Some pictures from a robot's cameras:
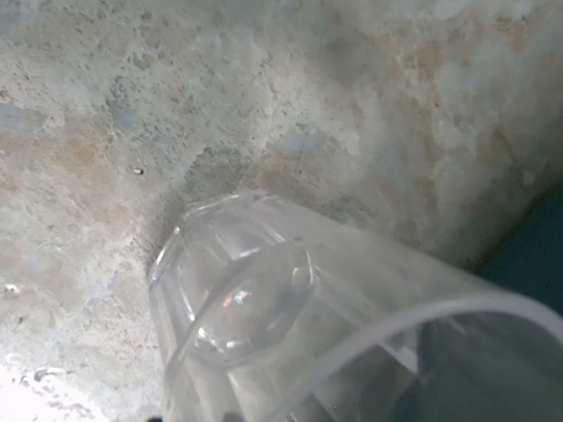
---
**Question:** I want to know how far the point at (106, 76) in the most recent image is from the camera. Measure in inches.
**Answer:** 5 in

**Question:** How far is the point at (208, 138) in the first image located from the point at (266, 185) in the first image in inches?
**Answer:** 1 in

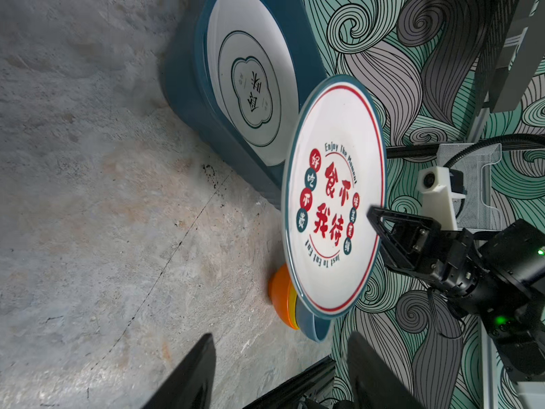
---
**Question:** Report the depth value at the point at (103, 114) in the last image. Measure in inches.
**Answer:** 7 in

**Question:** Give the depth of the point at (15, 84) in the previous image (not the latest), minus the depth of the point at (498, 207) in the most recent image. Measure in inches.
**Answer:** -23 in

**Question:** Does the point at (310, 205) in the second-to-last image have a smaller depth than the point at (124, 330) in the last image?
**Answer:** yes

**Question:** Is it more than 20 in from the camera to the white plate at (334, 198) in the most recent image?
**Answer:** no

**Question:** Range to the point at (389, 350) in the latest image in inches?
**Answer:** 28 in

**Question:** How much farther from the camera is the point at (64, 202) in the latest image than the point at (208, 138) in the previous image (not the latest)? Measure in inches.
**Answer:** 1 in

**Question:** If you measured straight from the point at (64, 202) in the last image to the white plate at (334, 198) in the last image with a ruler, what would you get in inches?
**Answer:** 8 in

